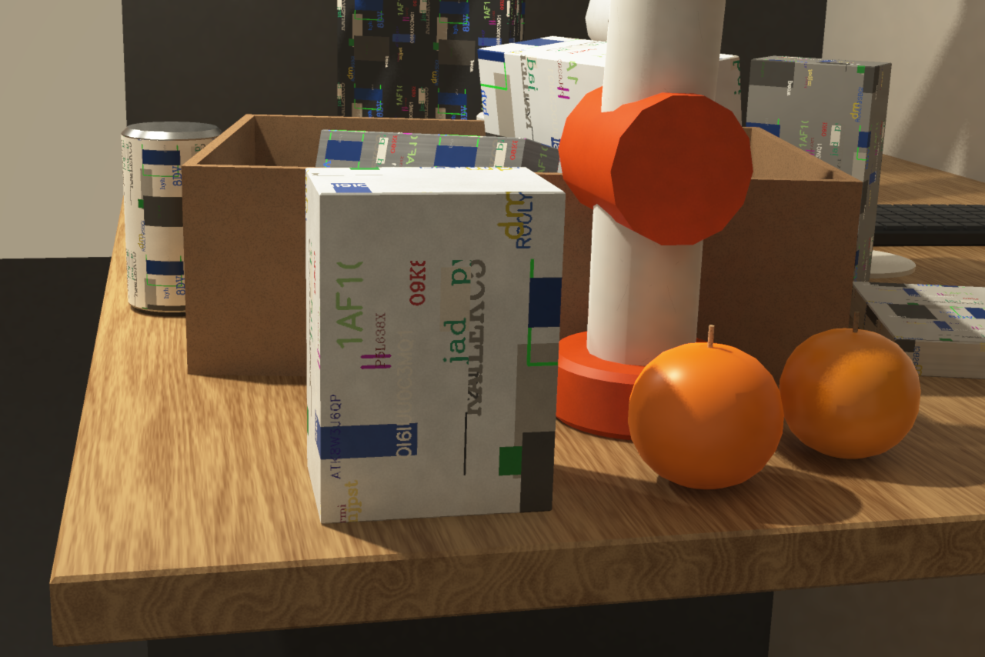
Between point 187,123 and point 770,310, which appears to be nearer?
point 770,310

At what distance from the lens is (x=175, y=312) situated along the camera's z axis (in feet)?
2.961

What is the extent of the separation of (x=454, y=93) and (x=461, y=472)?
77.4cm

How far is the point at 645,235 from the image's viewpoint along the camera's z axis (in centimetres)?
67.0

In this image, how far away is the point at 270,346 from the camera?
2.563ft

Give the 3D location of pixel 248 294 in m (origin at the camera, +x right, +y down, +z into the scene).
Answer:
(-0.138, -0.019, 0.773)

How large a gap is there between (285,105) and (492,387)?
52.32 inches

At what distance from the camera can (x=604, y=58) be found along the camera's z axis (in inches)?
32.83

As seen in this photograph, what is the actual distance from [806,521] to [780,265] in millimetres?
217

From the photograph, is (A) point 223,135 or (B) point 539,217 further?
(A) point 223,135

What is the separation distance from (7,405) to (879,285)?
3046 millimetres

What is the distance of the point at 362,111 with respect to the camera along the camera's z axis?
52.56 inches

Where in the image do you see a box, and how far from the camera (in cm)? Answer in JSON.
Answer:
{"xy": [432, 341], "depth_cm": 57.1}

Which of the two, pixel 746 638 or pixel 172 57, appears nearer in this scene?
pixel 172 57

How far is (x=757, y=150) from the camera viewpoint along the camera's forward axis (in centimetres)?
99.3

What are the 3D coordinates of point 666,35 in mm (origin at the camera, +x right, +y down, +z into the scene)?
(84, -142, 661)

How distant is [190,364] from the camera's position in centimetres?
78.2

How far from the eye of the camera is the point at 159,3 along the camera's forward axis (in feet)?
5.810
